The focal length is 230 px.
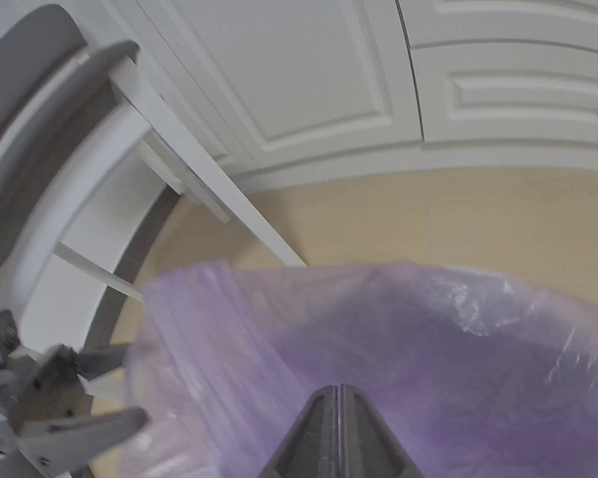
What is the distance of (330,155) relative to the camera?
52.5cm

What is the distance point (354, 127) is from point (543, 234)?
0.40m

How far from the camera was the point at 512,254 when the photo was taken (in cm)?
28.1

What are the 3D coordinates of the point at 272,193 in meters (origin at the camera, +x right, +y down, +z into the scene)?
(-0.079, -0.131, 0.686)

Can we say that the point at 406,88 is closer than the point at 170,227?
Yes

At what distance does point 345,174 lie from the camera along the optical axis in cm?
56.0

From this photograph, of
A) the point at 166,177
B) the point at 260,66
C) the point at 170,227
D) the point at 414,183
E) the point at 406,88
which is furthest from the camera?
the point at 170,227

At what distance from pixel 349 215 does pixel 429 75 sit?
0.31m

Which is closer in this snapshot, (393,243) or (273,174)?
(393,243)

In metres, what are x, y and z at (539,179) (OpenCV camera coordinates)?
(0.473, -0.139, 0.318)

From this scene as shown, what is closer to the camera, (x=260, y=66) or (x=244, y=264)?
(x=260, y=66)

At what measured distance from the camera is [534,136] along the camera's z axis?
0.943 feet

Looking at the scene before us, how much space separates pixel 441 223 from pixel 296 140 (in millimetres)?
349

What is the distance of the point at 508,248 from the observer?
290 millimetres

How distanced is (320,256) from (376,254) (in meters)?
0.12

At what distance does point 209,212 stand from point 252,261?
358mm

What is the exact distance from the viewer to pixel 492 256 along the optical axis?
0.977 feet

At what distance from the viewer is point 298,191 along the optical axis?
631 mm

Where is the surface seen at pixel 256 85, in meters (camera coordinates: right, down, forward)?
(-0.089, -0.299, 0.421)

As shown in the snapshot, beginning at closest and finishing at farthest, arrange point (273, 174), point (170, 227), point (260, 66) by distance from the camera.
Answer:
point (260, 66) < point (273, 174) < point (170, 227)

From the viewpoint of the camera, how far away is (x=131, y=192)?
85.1cm

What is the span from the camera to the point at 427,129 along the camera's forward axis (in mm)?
382

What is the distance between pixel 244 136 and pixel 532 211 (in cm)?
62.3
